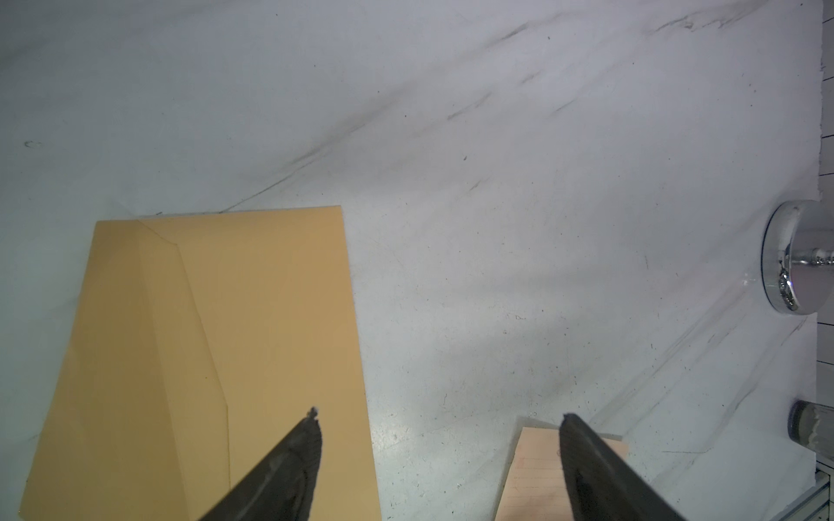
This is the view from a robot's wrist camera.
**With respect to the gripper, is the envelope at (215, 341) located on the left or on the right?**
I'd say left.

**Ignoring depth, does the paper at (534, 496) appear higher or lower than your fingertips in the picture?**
In the picture, the paper at (534, 496) appears lower than the fingertips.

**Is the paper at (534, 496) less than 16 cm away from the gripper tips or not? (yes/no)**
No.

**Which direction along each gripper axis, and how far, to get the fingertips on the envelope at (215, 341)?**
Move the gripper 12.6 cm to the left, 3.2 cm down and 7.4 cm forward.

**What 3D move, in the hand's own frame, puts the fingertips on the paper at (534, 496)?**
In the end effector's own frame, reaching the paper at (534, 496) takes a move of 10.2 cm to the right, 21.7 cm down and 8.6 cm forward.

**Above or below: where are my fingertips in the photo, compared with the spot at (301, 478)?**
The fingertips appear above the spot at (301, 478) in the photo.

